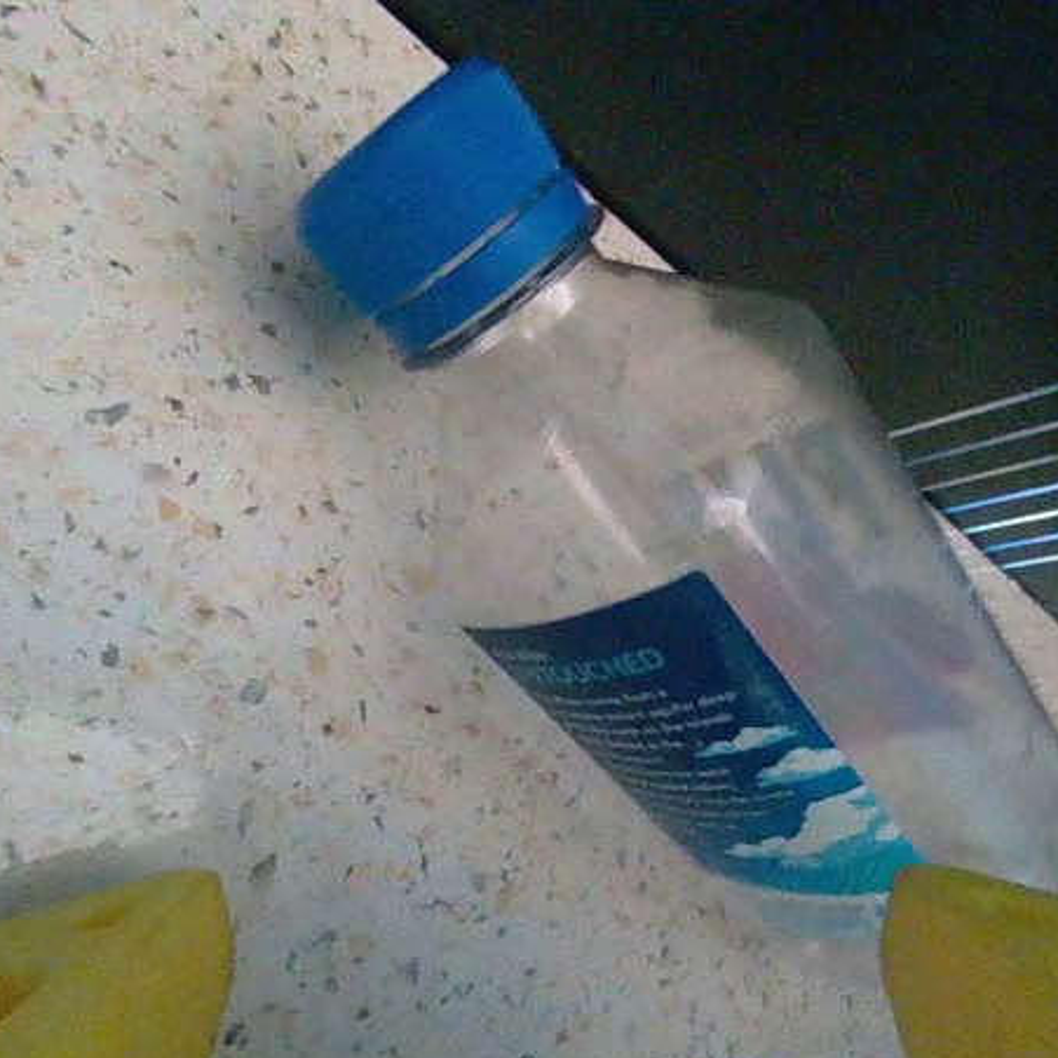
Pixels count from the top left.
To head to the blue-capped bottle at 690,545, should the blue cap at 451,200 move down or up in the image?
down
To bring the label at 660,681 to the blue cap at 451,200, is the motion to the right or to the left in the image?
left
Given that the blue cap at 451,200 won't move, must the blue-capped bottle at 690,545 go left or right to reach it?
left
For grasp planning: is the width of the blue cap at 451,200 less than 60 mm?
yes
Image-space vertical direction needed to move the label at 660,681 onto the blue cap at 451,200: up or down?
up
